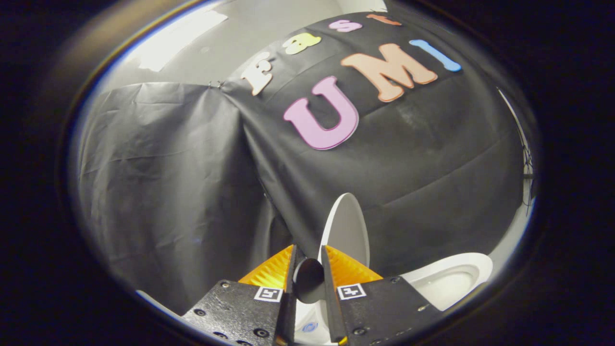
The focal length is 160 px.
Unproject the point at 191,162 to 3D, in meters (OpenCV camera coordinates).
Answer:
(-0.565, -0.074, 0.563)

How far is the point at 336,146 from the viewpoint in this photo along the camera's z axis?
0.596m

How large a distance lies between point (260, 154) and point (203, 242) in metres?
0.542

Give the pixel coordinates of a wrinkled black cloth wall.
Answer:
(159, 182)

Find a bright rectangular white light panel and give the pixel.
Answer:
[180, 39]

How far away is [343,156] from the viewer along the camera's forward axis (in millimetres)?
589

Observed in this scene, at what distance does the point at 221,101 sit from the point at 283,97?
0.537m

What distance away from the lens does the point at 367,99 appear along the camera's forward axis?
1.633 feet

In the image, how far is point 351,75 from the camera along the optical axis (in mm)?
500

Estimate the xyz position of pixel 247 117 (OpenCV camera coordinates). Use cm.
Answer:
(-36.9, -38.4, 77.5)

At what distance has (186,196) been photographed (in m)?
0.456

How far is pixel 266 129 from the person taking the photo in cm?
74.1

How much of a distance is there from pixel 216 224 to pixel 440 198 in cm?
82.4

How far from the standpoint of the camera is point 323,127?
2.002 feet

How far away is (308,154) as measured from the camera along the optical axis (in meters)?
0.660

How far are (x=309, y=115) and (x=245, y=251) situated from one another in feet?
2.240

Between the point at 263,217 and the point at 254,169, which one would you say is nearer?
the point at 263,217

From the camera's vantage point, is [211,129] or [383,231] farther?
[211,129]

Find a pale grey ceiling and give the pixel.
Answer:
[269,33]

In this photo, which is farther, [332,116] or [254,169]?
[254,169]
